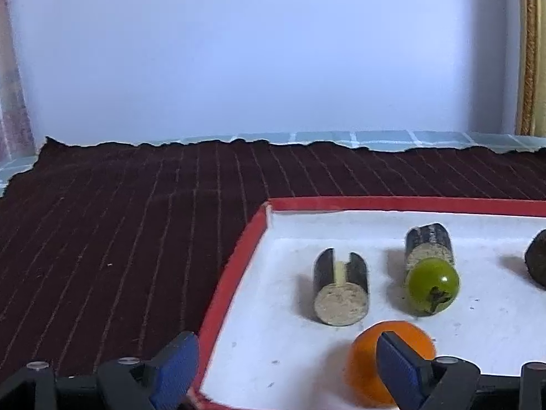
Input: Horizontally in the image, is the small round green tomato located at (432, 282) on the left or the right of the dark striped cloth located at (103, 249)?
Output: right
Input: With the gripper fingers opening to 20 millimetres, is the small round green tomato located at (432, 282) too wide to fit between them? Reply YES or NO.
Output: YES
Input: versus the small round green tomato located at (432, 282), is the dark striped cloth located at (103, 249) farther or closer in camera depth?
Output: farther
